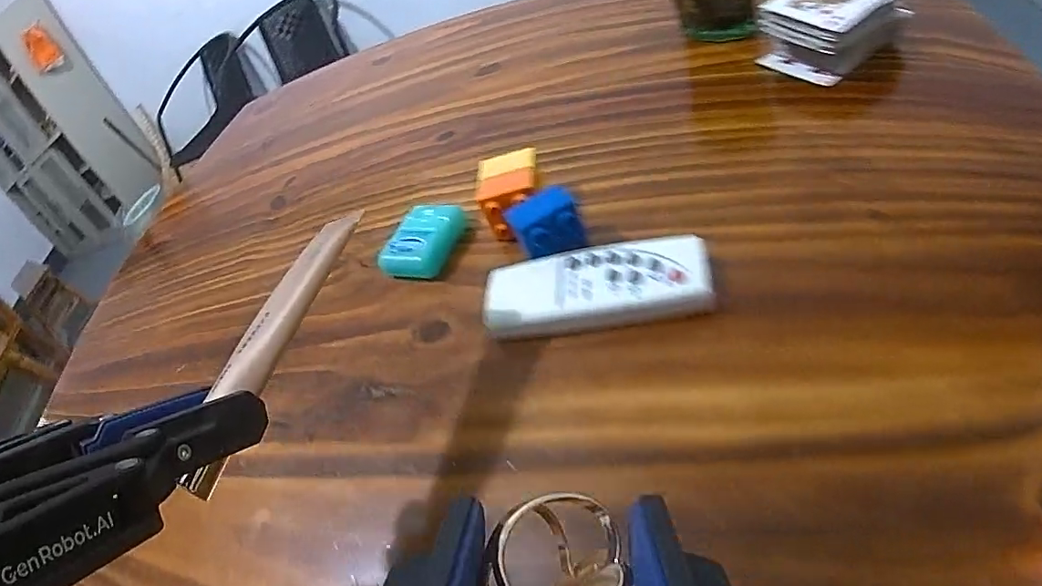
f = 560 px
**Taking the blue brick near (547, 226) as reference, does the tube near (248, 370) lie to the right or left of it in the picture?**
Left.

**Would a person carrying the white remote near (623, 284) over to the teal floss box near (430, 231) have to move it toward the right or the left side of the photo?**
Left.

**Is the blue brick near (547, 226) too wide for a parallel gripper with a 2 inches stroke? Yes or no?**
No.

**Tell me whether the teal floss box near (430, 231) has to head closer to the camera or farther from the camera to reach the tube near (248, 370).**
Closer.

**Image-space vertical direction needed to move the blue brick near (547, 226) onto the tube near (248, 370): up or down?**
Down.

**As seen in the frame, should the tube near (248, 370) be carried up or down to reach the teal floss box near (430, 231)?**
Up.

